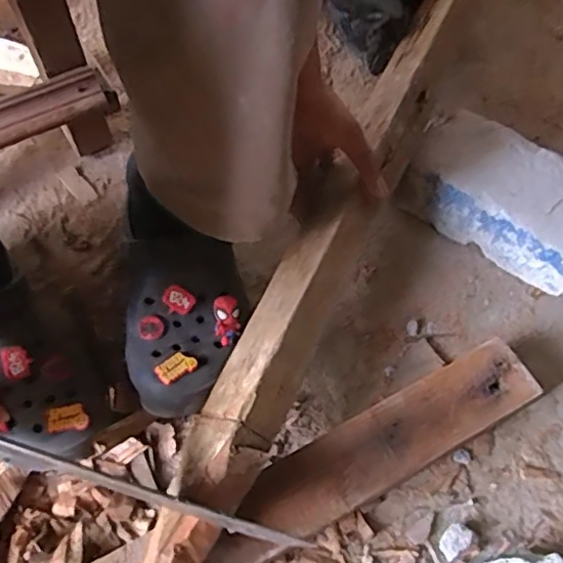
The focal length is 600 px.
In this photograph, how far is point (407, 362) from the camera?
1.792ft

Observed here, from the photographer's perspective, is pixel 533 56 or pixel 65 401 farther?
pixel 533 56

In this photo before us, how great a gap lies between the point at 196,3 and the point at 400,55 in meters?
0.420

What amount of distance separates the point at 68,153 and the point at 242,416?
38.1cm

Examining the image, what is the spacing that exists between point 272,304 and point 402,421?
142 millimetres

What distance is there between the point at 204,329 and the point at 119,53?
0.764 ft

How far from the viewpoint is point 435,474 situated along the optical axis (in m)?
0.501

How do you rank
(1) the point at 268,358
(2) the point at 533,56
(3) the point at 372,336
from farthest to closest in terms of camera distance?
(2) the point at 533,56 → (3) the point at 372,336 → (1) the point at 268,358

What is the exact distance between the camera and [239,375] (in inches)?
17.94

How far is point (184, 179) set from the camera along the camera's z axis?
1.319 feet

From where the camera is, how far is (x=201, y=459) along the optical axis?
42.1 cm

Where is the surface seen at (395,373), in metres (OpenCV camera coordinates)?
(0.104, 0.084, 0.544)

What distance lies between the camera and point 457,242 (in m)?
0.609

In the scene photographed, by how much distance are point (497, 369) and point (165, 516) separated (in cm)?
29.2

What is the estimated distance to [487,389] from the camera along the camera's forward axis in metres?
0.495

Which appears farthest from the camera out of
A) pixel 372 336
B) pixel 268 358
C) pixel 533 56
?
pixel 533 56

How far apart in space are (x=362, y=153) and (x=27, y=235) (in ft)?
1.128

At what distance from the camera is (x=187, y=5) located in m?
0.271

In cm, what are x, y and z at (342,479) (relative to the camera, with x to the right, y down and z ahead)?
(4.7, 15.3, 45.8)

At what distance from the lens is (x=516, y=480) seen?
0.501m

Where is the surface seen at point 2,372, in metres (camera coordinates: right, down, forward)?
(-0.221, 0.072, 0.476)

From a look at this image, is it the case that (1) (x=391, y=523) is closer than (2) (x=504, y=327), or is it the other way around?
(1) (x=391, y=523)
